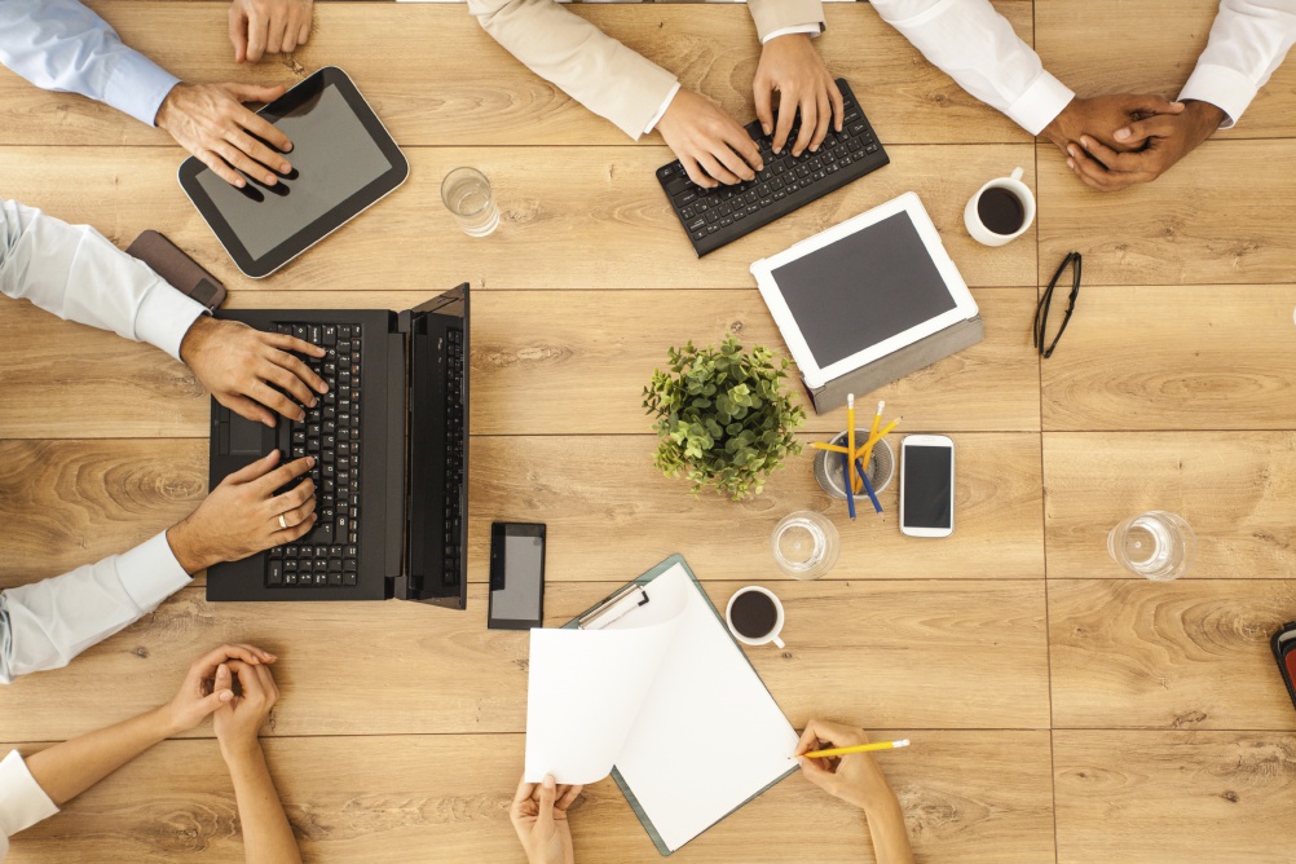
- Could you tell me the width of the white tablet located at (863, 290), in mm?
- Around 179 mm across.
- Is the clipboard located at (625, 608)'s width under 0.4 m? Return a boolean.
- true
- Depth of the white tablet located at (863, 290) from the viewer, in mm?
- Somewhere near 1276 mm.
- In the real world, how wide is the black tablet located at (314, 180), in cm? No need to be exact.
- Approximately 19 cm.
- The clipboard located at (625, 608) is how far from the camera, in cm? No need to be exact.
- 129 cm from the camera.
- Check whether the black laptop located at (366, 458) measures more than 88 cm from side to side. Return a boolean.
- false
